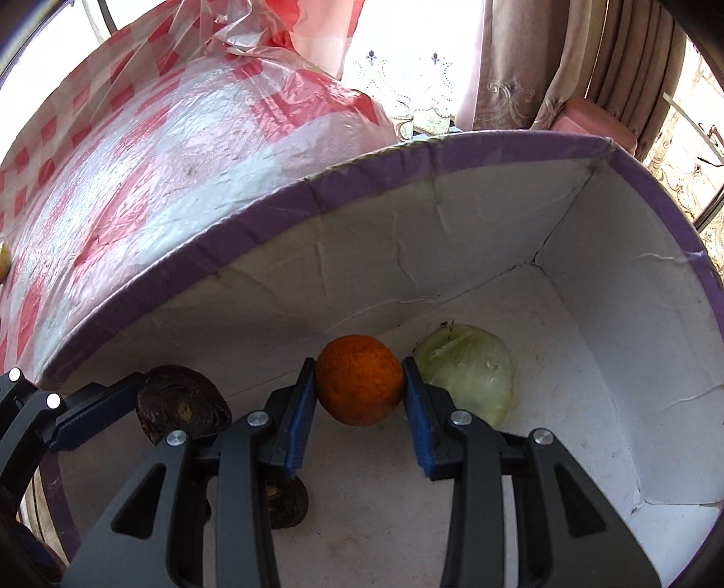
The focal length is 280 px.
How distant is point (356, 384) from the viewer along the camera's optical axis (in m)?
0.098

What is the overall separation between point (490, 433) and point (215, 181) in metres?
0.120

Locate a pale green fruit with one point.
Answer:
[466, 376]

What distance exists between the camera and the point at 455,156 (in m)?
0.080

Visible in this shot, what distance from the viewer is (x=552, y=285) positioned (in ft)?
0.549

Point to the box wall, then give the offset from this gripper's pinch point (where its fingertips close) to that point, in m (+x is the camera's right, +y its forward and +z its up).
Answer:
(317,195), offset (-0.014, -0.053, 0.066)

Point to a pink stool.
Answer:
(597, 122)

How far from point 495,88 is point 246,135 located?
906 mm

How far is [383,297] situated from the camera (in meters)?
0.140

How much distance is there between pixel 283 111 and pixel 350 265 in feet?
0.239

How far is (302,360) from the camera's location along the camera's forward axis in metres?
0.155

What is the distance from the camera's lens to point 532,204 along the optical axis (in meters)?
0.112

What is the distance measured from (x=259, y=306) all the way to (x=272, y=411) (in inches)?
1.56

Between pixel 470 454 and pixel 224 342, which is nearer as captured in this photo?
pixel 470 454

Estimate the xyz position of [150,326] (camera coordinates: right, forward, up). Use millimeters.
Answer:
(-75, 78, -10)

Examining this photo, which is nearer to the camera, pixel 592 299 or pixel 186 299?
pixel 186 299

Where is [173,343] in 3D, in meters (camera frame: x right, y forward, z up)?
(-0.074, 0.091, -0.018)

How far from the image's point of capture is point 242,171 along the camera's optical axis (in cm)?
8.1

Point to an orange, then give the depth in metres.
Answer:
(360, 380), 0.098 metres

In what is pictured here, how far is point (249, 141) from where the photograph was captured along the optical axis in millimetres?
90

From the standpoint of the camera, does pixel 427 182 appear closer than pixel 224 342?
Yes
